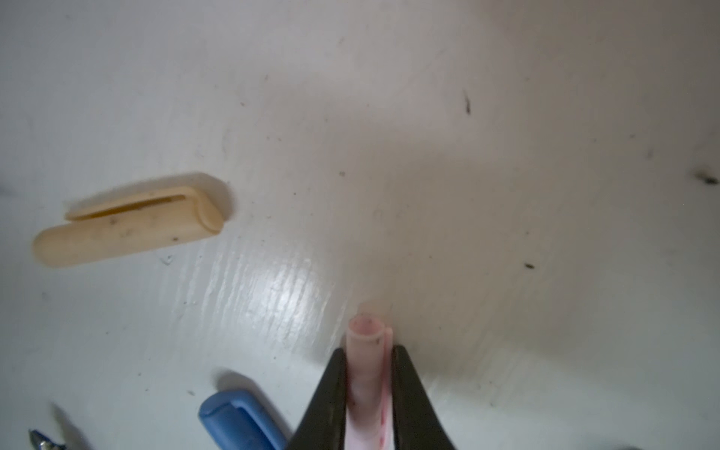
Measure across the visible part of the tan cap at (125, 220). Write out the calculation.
Actual size ≈ 1.7 cm
Edges: (121, 197), (132, 253)
Apparent size = √((132 − 121)² + (253 − 197)²) = 57 px
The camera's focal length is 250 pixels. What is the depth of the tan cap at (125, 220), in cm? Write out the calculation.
Distance from the camera = focal length × actual size / apparent size = 250 × 1.7 / 57 = 7.5 cm
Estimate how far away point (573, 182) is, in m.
0.082
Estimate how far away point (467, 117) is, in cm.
7.8
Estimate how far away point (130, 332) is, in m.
0.095
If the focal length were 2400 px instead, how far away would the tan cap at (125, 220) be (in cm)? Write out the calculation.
Distance from the camera = focal length × actual size / apparent size = 2400 × 1.7 / 57 = 71.6 cm
